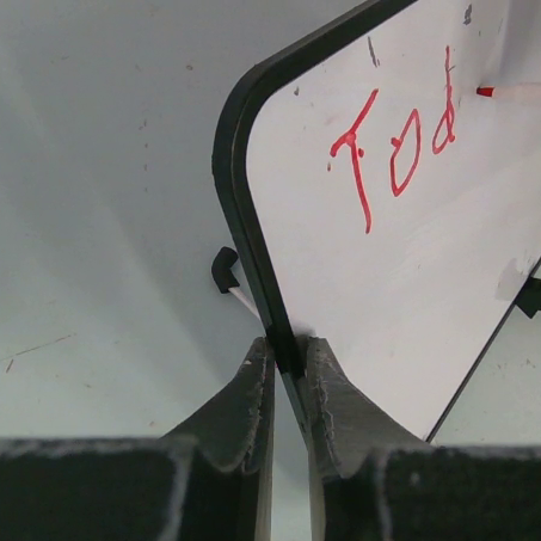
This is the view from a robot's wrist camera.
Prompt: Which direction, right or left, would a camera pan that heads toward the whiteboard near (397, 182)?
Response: Right

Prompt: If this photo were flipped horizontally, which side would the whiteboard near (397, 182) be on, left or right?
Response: Left

